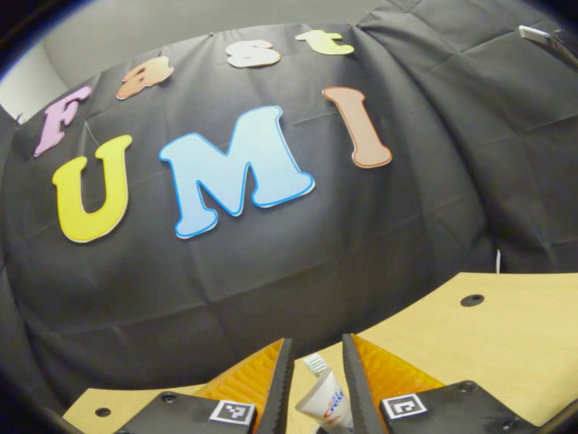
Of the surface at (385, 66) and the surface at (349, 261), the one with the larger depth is the surface at (385, 66).
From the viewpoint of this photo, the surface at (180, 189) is 65.0 cm away.
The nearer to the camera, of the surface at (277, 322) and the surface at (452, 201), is the surface at (277, 322).
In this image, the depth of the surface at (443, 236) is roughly 71.4 cm.
